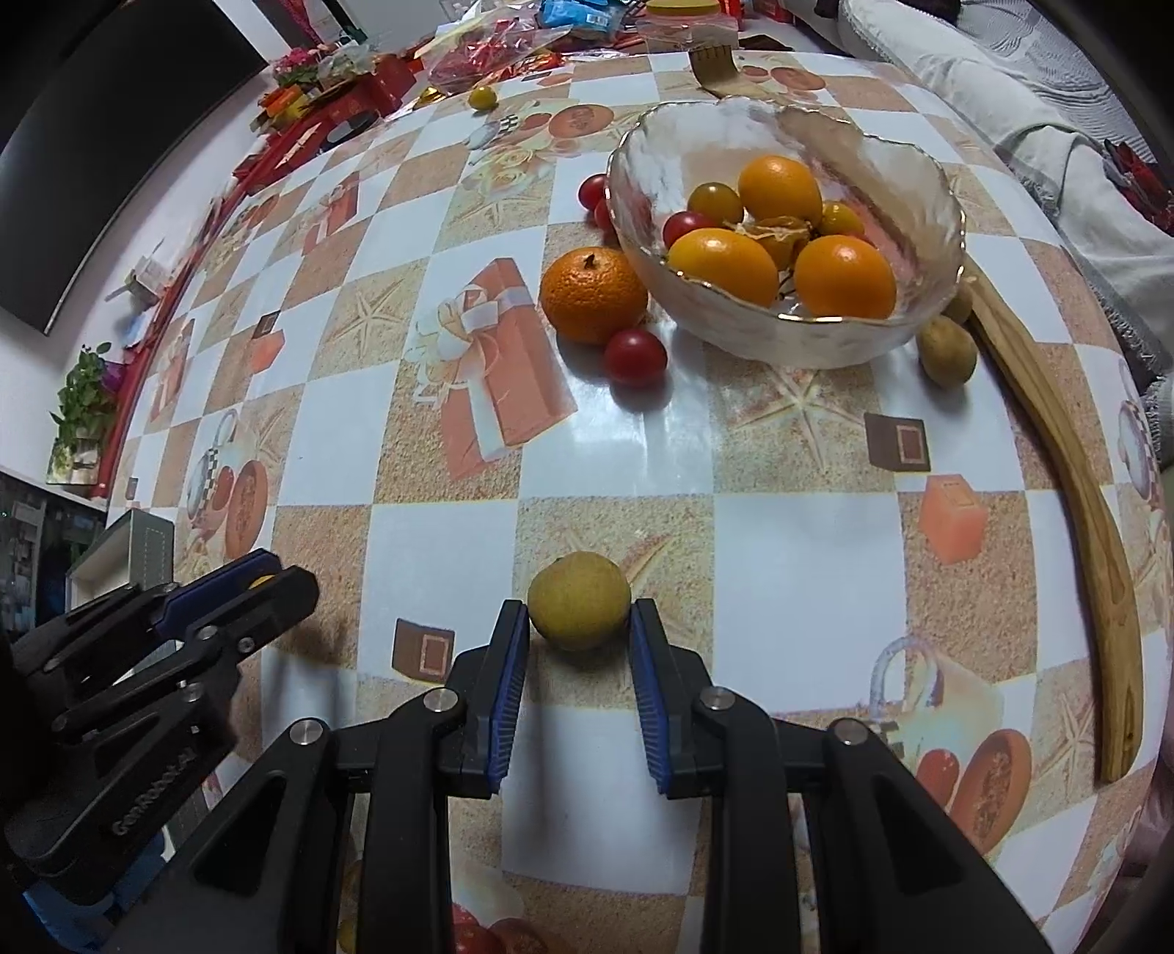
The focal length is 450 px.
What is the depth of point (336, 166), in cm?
29.2
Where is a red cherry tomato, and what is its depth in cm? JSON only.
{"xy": [636, 358], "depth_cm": 13.7}
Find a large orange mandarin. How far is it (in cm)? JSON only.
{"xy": [594, 293], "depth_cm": 13.4}
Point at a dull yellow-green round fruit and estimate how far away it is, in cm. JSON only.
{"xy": [579, 601], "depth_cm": 11.0}
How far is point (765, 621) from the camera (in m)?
0.119
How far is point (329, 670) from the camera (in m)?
0.152
